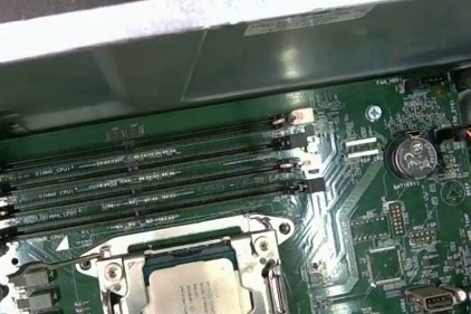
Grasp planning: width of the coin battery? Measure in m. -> 0.024
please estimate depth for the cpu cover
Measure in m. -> 0.202
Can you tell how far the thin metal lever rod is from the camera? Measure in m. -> 0.201
